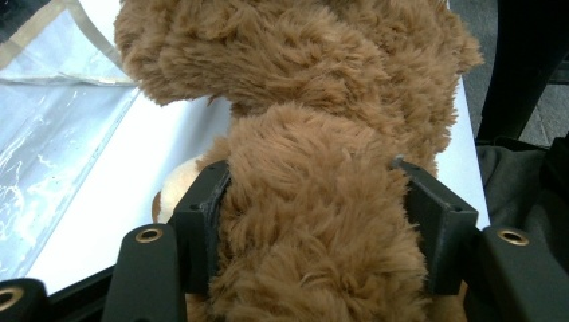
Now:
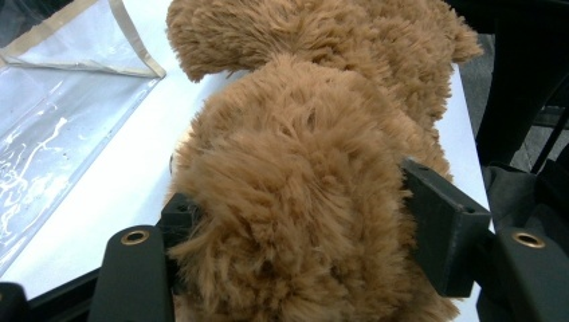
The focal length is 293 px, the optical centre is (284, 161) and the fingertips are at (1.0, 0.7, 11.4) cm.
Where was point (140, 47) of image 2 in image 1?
[116, 57]
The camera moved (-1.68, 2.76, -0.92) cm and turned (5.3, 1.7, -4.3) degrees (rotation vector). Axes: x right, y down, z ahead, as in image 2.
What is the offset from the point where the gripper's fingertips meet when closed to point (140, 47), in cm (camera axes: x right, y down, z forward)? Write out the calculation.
Match in image 1: (116, 57)
Lens distortion: small
Corrected for the turn = (116, 57) rotated by (-5.3, -1.7, 4.3) degrees = (117, 73)
Parallax in y = 73 − 47 = 26 px
Pixels from centre = 73 − 161 = -88 px
Depth = (focal length × move down − pixels from centre × move ahead) ÷ parallax = (293 × 2.76 − (-88) × (-0.92)) ÷ 26 = (808.68 − 80.96) ÷ 26 = 727.72 ÷ 26 = 28.0 cm
Right of the camera ≈ -14.0 cm
Down from the camera ≈ -11.0 cm
Offset = (right, down, depth) − fingertips = (-14.0, -11.0, 28.0) − (1.0, 0.7, 11.4) = (-15.0, -11.7, 16.6) cm
Between the fingers? no
